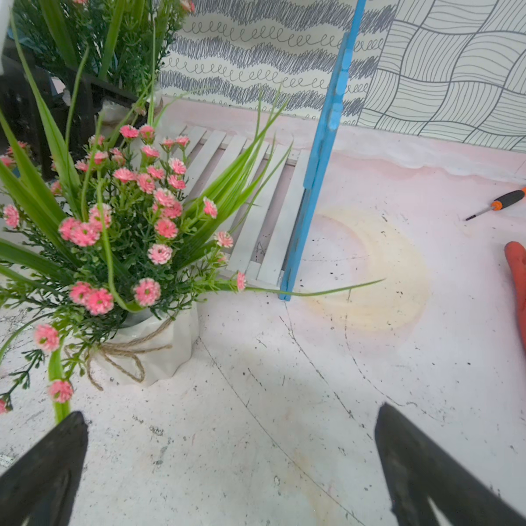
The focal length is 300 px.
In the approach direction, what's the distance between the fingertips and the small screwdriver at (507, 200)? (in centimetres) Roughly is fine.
approximately 29 cm
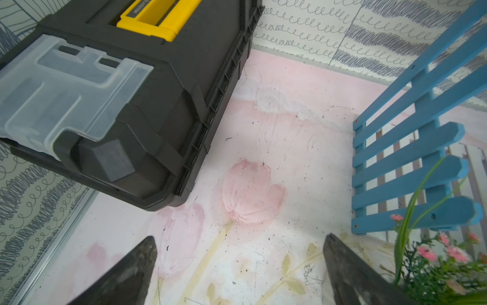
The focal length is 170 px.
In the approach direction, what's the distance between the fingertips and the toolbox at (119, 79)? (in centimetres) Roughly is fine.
approximately 10 cm
